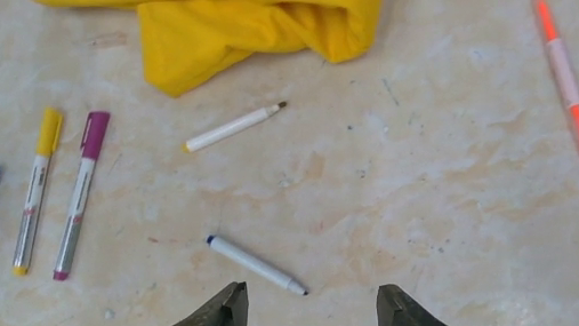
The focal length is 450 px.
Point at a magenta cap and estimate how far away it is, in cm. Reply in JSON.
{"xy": [97, 122], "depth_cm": 36.1}
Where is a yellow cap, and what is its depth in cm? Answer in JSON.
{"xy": [54, 118], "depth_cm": 37.1}
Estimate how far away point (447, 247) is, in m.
0.302
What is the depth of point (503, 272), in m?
0.293
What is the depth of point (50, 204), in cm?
37.0
